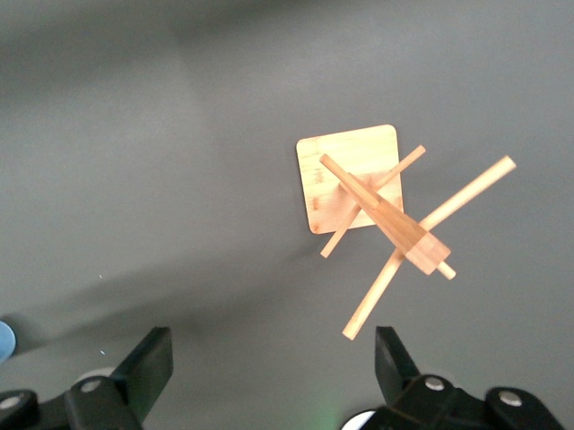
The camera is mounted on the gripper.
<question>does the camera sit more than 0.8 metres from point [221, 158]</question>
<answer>No</answer>
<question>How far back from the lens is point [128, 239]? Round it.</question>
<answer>0.60 metres</answer>
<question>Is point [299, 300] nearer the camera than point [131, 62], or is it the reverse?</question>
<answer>Point [131, 62]</answer>
